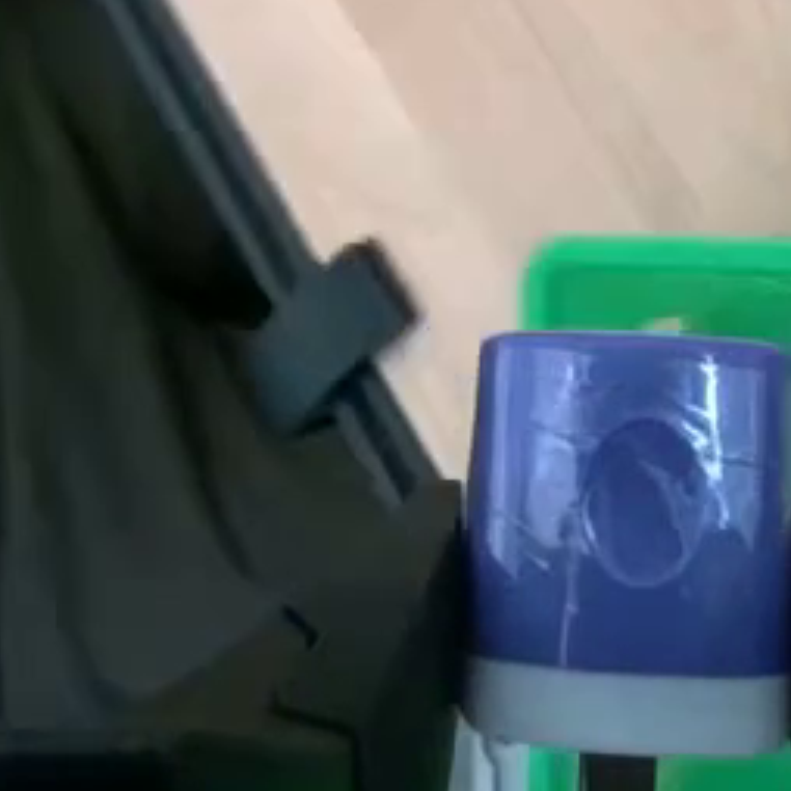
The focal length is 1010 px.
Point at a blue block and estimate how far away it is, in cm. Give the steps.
Position in the image: (633, 515)
Edge pixels: (626, 755), (631, 332)
Span in the image = √((631 - 626)² + (755 - 332)²) = 423 px
Actual span ≈ 3.4 cm
Distance from the camera = focal length · actual span / span in the image = 1010 · 3.4 / 423 = 8.1 cm
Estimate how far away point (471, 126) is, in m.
0.23
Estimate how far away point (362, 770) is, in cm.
6.2
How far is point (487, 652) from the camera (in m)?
0.09
